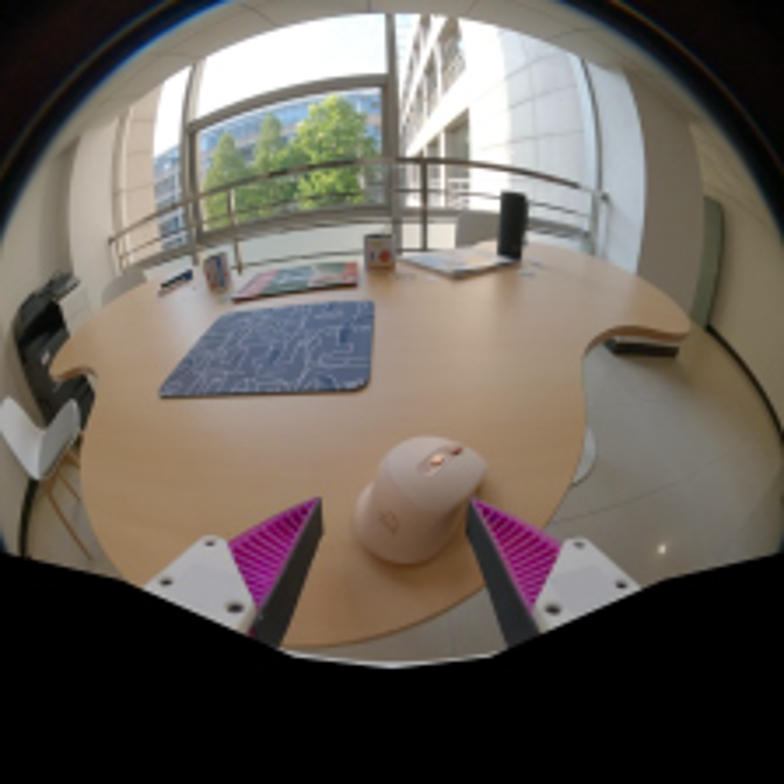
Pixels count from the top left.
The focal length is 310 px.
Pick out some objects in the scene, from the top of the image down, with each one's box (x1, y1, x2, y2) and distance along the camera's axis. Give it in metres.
- black rectangular speaker: [497, 192, 528, 259]; 0.754 m
- white chair: [455, 210, 500, 248]; 1.423 m
- small patterned can: [364, 234, 396, 270]; 0.637 m
- open magazine: [402, 248, 522, 276]; 0.708 m
- small patterned can: [203, 252, 231, 290]; 0.661 m
- colorful book: [231, 262, 357, 301]; 0.657 m
- dark blue mouse pad: [161, 301, 374, 399]; 0.402 m
- white chair: [570, 427, 595, 486]; 1.145 m
- beige computer mouse: [354, 438, 486, 564]; 0.179 m

